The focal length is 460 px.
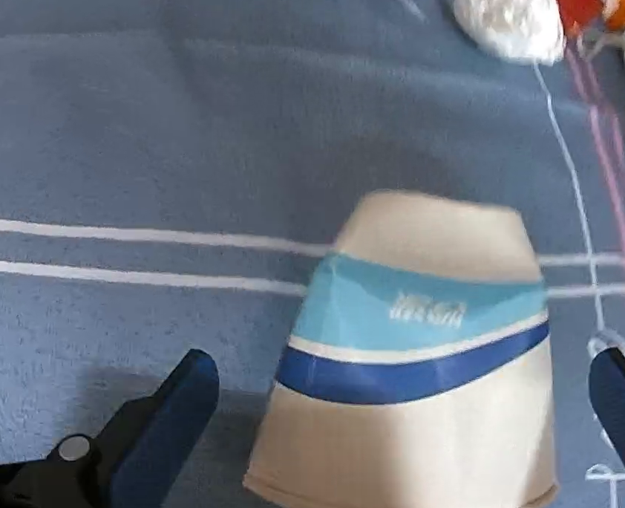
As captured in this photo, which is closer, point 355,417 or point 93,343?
point 355,417

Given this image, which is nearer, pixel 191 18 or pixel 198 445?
pixel 198 445

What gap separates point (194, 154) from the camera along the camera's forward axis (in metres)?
0.149

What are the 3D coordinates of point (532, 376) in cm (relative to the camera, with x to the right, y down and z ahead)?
(5.3, 3.1, 10.1)

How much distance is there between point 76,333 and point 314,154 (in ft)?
0.327

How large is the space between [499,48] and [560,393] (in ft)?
0.504

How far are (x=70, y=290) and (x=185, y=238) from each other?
0.138 feet

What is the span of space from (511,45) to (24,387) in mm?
237

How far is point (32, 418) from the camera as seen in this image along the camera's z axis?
11.7cm

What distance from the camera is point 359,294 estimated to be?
10.6 centimetres

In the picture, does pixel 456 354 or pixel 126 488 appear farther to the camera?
pixel 456 354

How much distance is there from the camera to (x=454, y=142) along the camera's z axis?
0.561 ft

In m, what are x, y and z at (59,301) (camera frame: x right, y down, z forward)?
(-0.081, 0.016, 0.128)

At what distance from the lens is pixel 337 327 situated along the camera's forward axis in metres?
0.105

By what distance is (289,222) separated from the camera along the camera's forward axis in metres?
0.149

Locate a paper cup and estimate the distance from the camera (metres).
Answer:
[421, 380], 0.099 metres

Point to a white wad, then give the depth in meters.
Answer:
[514,12], 0.175 meters

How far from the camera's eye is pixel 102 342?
5.03 inches

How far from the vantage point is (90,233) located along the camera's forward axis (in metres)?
0.135
